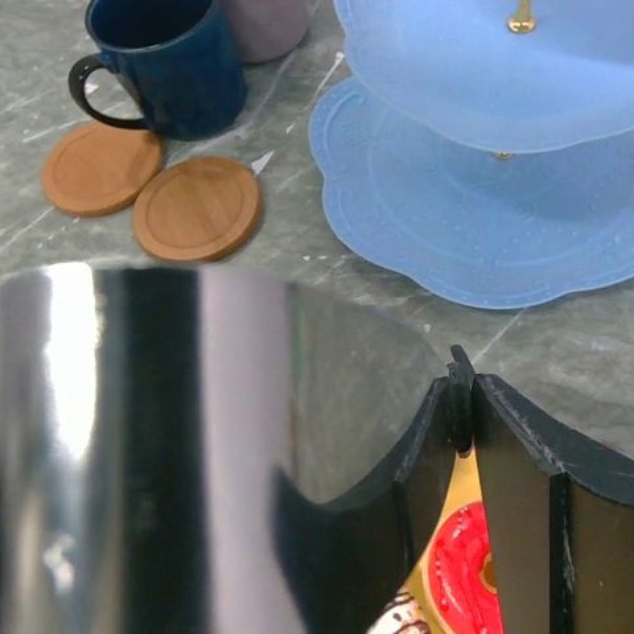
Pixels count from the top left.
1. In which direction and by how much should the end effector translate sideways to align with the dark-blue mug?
Probably 0.135 m to the left.
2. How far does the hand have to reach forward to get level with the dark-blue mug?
About 0.282 m.
